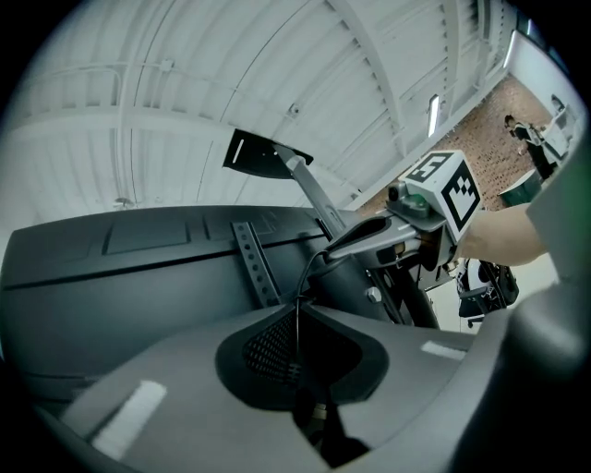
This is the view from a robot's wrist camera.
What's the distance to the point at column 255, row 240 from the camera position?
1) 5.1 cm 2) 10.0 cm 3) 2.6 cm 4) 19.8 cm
4)
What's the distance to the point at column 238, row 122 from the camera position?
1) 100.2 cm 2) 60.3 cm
1)
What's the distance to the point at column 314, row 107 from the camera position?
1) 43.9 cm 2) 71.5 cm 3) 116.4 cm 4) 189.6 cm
3)
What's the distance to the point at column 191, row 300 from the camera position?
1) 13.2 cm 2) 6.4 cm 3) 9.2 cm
1)
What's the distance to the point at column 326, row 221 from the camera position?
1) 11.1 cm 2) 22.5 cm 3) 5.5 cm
2)
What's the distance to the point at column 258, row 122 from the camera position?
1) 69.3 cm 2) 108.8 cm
2)
